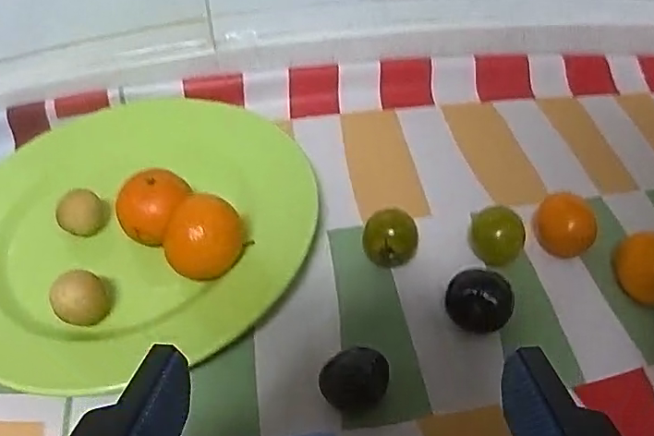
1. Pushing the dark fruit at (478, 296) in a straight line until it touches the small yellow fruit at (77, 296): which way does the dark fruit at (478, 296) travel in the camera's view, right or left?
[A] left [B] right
[A] left
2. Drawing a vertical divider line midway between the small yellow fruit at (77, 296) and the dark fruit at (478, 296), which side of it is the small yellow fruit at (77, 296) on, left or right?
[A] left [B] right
[A] left
